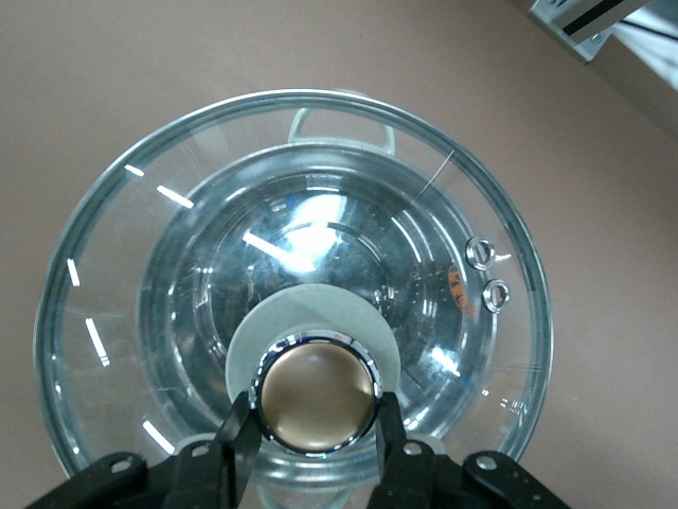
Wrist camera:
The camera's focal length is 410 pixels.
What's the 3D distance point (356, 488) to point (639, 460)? 43.5 centimeters.
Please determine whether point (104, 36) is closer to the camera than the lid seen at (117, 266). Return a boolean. False
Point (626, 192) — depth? 42.3 centimeters.
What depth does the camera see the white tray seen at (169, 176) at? White tray not found.
